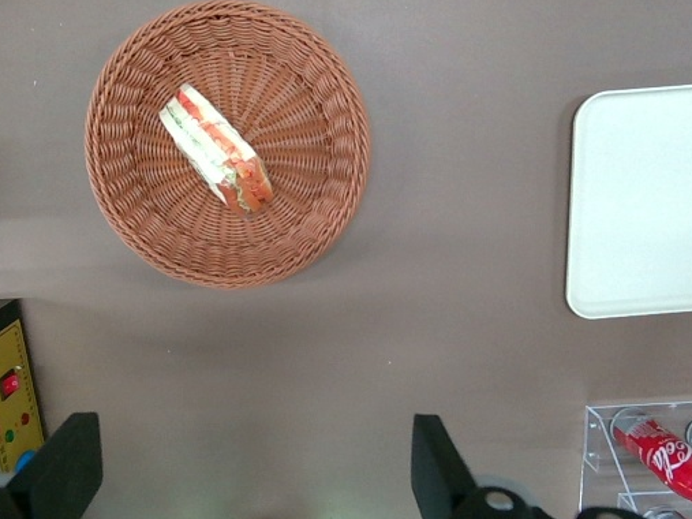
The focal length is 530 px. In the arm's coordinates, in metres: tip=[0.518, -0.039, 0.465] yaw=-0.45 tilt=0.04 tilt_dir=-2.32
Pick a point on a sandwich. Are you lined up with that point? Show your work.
Sandwich: pixel (219, 148)
Where the gripper would land: (291, 217)
Gap right in the picture ≈ -0.064 m
Gap up in the picture ≈ 0.079 m
Picture right, in the arm's axes = (cos(yaw), sin(yaw)) = (cos(-0.45), sin(-0.45)) = (0.900, -0.435)
Picture up, in the arm's axes = (-sin(yaw), cos(yaw)) = (0.435, 0.900)
Move = gap right × picture right + gap up × picture up = -0.064 × (0.900, -0.435) + 0.079 × (0.435, 0.900) = (-0.023, 0.099) m
Goal = tip + move = (0.518, -0.039) + (-0.023, 0.099) = (0.495, 0.060) m
Distance to move = √((-0.023)² + 0.099²) = 0.102 m
Lined up (within 0.02 m)? 0.102 ≥ 0.02, so no
